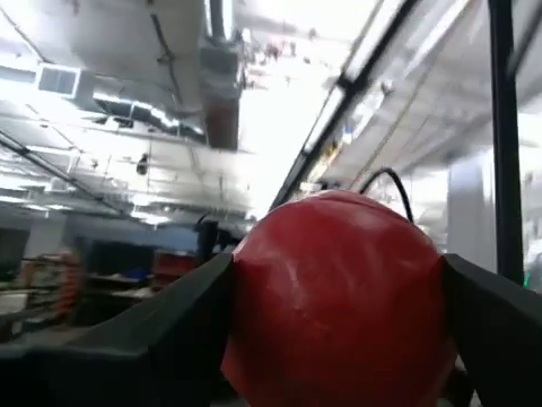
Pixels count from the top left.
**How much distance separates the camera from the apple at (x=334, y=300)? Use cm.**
Its depth is about 9 centimeters.

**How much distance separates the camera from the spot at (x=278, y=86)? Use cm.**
Its depth is about 341 centimeters.

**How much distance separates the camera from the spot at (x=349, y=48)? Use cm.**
Its depth is about 287 centimeters.

